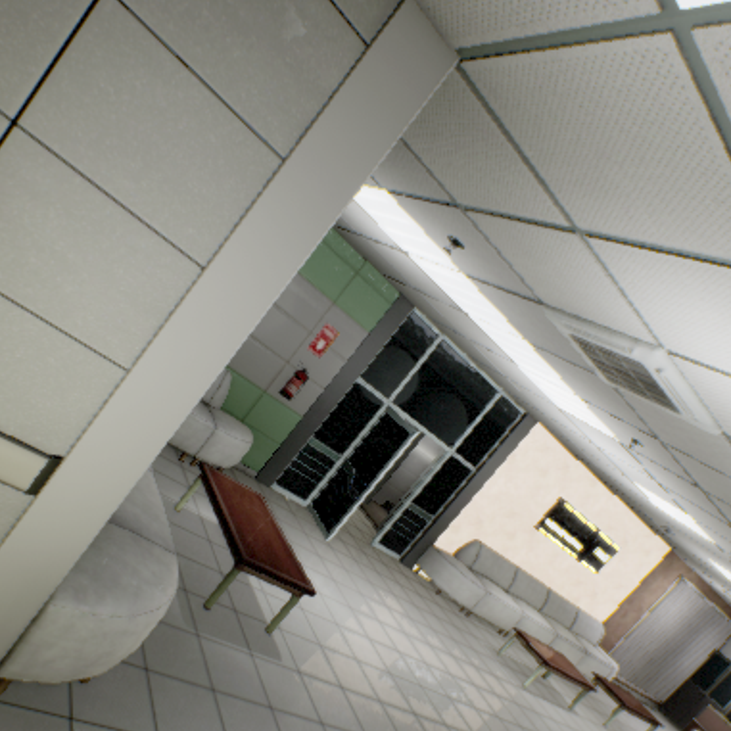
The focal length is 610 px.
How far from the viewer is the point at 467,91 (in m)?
2.60

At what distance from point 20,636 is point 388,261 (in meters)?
5.50

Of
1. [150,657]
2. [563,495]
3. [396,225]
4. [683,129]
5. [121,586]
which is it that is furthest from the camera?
[563,495]

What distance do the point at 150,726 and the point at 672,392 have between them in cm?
357

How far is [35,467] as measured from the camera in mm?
2216

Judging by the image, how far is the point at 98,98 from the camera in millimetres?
2007

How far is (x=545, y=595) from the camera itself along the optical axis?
39.1 ft

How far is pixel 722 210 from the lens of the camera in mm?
2114

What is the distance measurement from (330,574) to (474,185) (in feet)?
17.3

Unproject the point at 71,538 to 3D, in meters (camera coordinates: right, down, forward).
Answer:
(-1.22, 0.72, 2.39)

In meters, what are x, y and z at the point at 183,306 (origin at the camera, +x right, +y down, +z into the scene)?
(-0.69, -0.21, 2.29)

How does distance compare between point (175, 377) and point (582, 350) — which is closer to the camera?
point (175, 377)

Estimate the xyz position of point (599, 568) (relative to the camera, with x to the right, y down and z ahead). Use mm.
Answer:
(4796, 4270, 12644)

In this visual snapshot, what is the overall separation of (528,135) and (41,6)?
173 cm

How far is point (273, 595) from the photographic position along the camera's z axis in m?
5.53

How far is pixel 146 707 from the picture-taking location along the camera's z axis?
311 centimetres

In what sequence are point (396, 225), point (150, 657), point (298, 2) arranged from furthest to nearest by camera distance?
point (396, 225), point (150, 657), point (298, 2)

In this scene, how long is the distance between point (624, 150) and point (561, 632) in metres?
11.5

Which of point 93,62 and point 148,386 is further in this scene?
point 148,386

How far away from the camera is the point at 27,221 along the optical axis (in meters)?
2.02

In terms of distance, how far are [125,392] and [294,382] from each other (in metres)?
5.82

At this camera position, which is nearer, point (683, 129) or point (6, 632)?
point (683, 129)

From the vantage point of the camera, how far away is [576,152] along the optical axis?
7.96 ft
